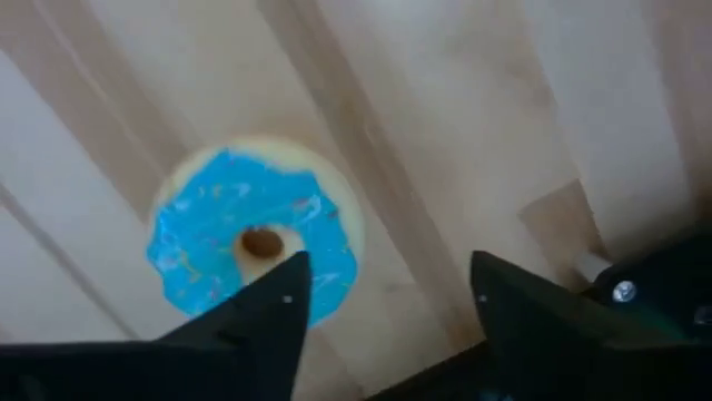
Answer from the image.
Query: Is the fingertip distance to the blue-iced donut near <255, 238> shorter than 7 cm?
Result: Yes.
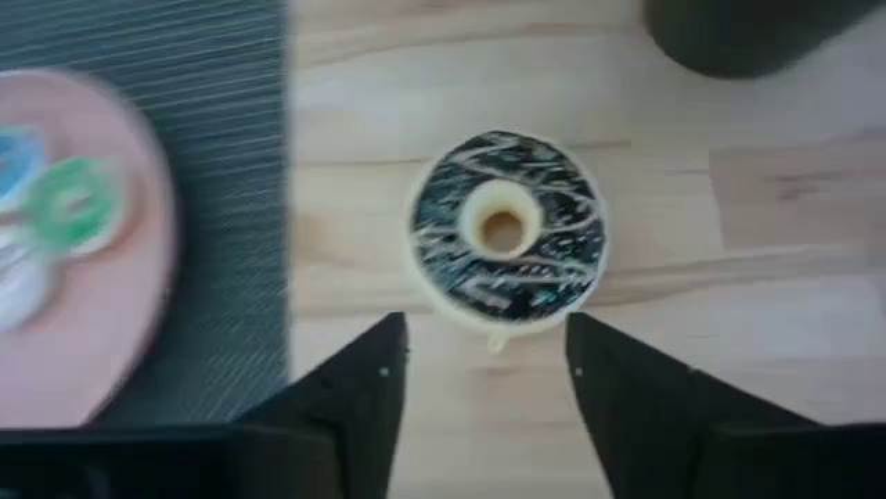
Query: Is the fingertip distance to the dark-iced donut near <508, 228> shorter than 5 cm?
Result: No.
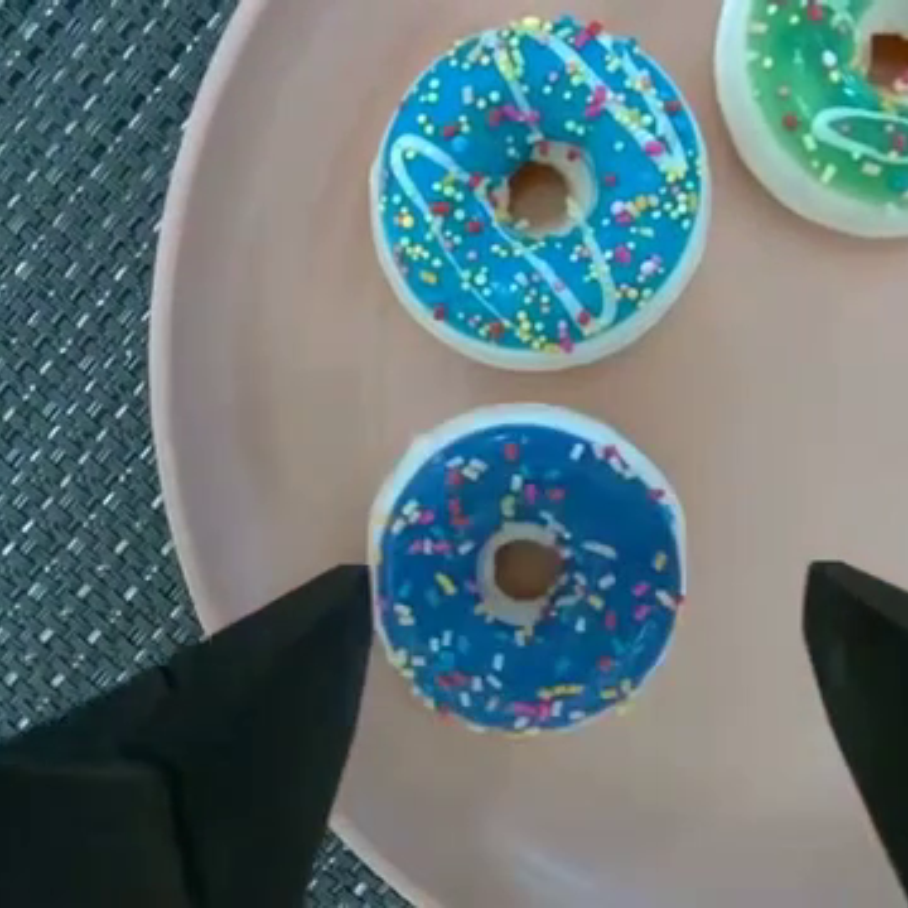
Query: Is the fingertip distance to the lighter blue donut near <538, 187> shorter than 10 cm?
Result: Yes.
